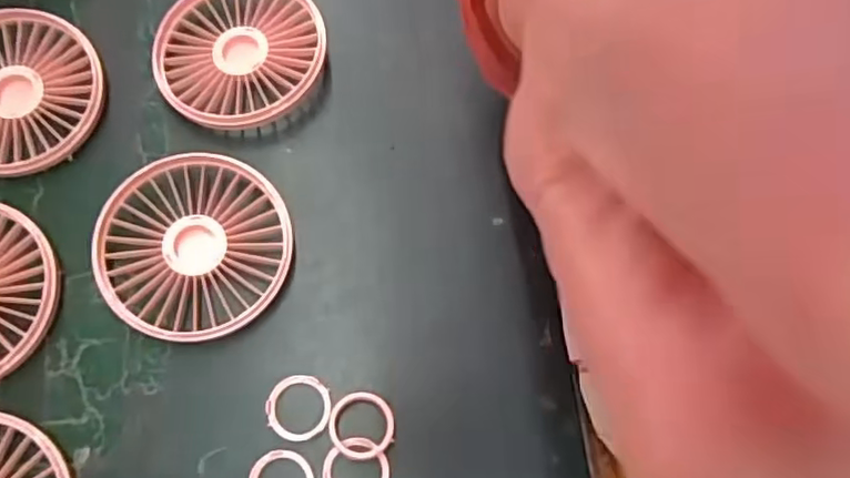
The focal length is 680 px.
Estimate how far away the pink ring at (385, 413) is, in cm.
29.0
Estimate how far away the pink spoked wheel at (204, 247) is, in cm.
31.5
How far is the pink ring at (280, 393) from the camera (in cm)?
29.3
